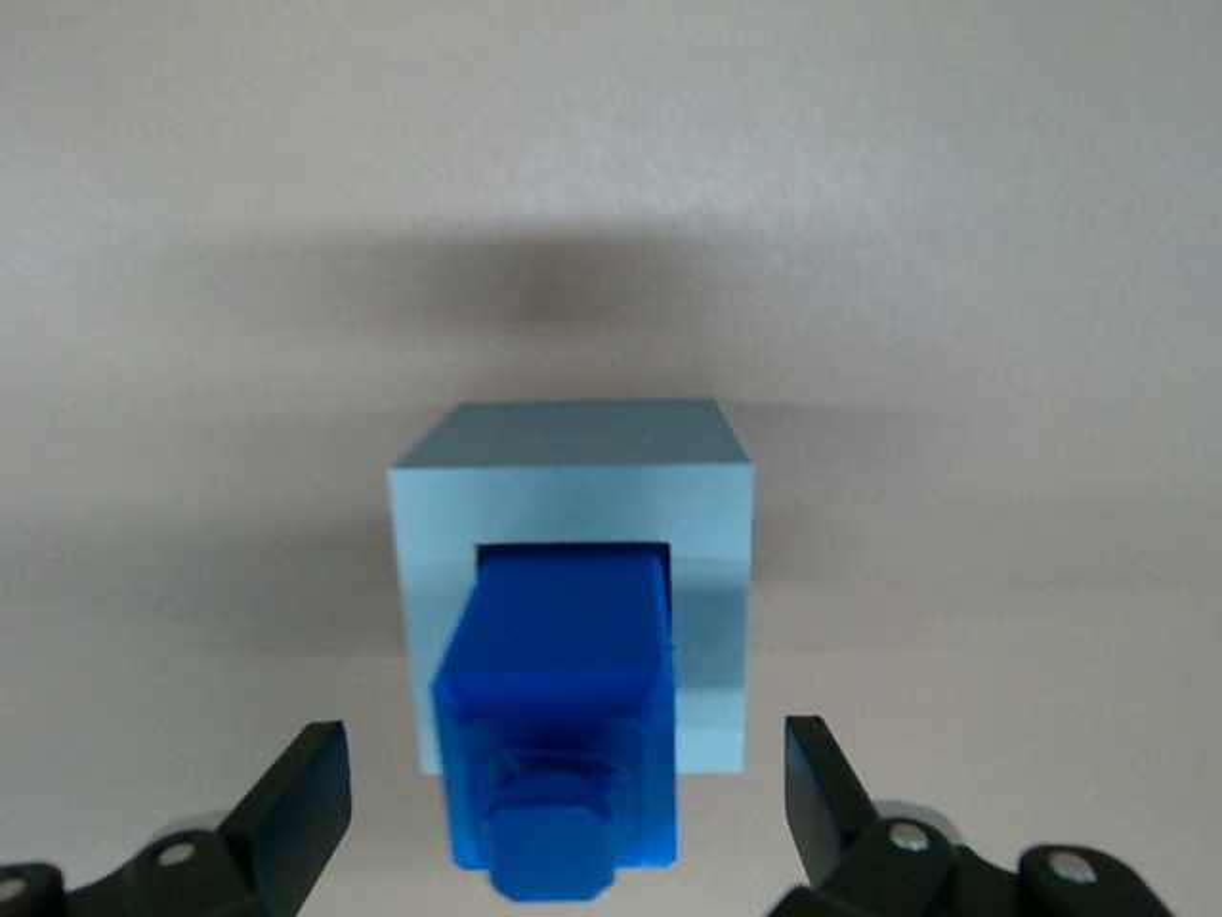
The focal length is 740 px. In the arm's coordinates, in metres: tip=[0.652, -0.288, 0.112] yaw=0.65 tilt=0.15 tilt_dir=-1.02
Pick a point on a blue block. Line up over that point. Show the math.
Blue block: pixel (554, 686)
Spot straight below the gripper: (573, 712)
Gap right in the picture ≈ -0.001 m
Gap up in the picture ≈ 0.016 m
Picture right, in the arm's axes = (cos(yaw), sin(yaw)) = (cos(0.65), sin(0.65)) = (0.796, 0.605)
Picture up, in the arm's axes = (-sin(yaw), cos(yaw)) = (-0.605, 0.796)
Move = gap right * picture right + gap up * picture up = -0.001 * (0.796, 0.605) + 0.016 * (-0.605, 0.796) = (-0.010, 0.012) m
Target = tip + move = (0.652, -0.288) + (-0.010, 0.012) = (0.642, -0.276) m
Length of the move = sqrt((-0.010)^2 + 0.012^2) = 0.016 m
Lined up to begin with (within 0.02 m)? 0.016 < 0.02, so yes
